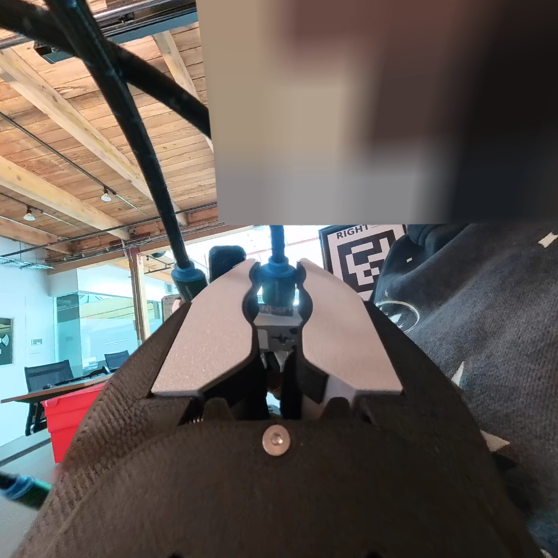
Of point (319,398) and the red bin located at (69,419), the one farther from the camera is the red bin located at (69,419).
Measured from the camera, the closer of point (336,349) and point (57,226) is point (336,349).
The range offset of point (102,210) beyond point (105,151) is 56.8 inches.
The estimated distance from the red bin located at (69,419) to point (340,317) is 20.8 inches.
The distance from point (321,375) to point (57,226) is 236.6 inches.
